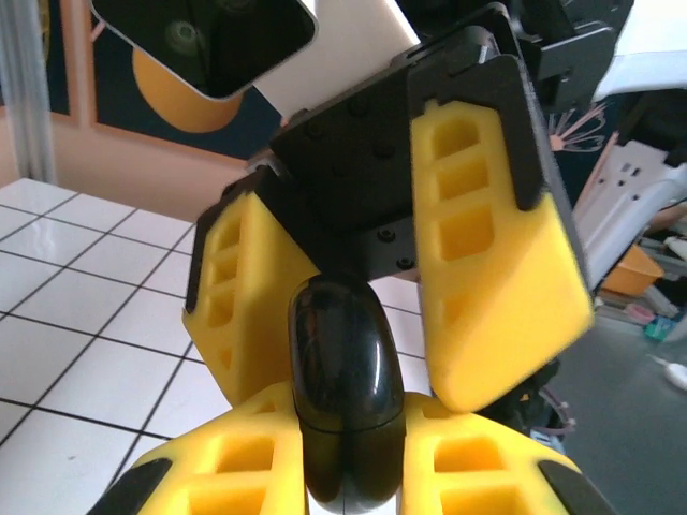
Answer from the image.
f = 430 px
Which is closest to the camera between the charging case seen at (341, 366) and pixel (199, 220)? charging case seen at (341, 366)
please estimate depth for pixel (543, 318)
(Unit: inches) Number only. 3.1
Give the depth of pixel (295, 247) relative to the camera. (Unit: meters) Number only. 0.133
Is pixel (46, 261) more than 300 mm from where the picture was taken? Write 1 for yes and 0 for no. 1
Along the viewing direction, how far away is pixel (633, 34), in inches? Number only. 9.1
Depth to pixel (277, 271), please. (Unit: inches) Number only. 4.7
